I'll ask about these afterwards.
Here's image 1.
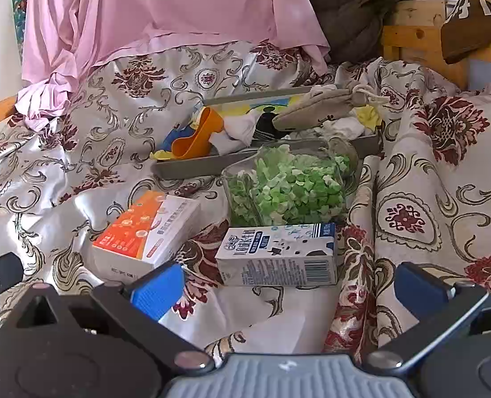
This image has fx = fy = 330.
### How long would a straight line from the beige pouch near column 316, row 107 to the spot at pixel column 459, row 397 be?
444 millimetres

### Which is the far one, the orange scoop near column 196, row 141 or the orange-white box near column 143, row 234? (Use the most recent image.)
the orange scoop

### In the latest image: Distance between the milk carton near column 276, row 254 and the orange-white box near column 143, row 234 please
144 millimetres

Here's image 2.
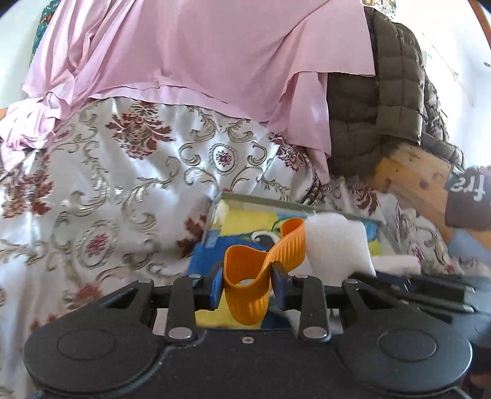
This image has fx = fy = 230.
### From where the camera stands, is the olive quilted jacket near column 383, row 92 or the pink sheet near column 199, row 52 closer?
the olive quilted jacket

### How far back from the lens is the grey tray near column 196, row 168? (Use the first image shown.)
526 millimetres

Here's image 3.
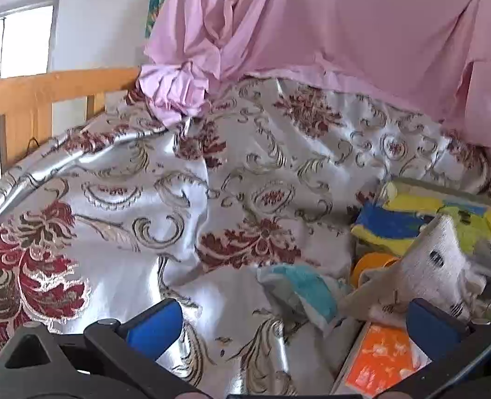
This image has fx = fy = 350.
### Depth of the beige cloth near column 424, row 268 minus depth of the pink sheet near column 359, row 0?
-718 millimetres

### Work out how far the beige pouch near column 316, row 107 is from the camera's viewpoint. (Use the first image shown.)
447 millimetres

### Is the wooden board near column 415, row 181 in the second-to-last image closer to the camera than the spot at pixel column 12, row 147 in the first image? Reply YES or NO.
YES

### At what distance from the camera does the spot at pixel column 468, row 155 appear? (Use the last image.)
669 millimetres

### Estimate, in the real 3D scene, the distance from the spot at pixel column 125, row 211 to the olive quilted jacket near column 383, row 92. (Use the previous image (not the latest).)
717 millimetres

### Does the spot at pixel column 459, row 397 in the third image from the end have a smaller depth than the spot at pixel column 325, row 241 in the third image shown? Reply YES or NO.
YES

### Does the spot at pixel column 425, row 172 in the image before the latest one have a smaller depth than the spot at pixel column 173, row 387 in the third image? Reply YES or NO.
NO

